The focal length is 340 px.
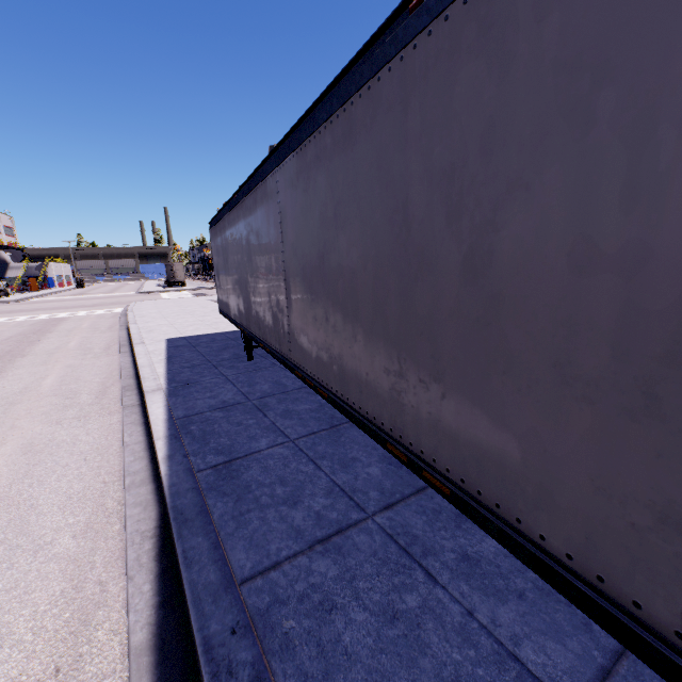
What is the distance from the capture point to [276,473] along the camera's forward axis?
3.93 metres

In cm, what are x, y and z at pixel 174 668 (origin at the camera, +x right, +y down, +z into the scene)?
(-109, 213, 222)

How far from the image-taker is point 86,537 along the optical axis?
345 centimetres

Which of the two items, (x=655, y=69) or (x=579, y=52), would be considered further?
(x=579, y=52)

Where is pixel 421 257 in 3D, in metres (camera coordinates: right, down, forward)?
(0.48, -0.50, 2.04)

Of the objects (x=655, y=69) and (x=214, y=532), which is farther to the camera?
(x=214, y=532)

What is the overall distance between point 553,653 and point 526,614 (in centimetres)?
24

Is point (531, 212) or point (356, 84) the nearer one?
point (531, 212)

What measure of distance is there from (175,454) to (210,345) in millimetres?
6662

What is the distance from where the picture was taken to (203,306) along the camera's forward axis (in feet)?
72.2

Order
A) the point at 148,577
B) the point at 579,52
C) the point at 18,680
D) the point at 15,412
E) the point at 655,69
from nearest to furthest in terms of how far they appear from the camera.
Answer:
the point at 655,69, the point at 579,52, the point at 18,680, the point at 148,577, the point at 15,412

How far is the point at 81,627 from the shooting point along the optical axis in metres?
2.58

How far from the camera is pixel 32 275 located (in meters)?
63.9

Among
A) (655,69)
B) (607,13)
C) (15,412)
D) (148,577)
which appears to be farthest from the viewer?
(15,412)

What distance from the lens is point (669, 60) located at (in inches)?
38.7

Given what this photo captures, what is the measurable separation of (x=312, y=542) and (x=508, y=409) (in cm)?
218

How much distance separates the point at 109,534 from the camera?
3482 millimetres

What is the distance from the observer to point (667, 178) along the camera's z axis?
1.02 meters

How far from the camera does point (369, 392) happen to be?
2854 mm

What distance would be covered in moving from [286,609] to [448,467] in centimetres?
154

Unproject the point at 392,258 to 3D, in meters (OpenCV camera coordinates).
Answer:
(0.35, -0.56, 2.31)

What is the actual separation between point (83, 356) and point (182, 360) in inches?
183

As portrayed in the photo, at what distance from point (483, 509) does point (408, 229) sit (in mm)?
1670
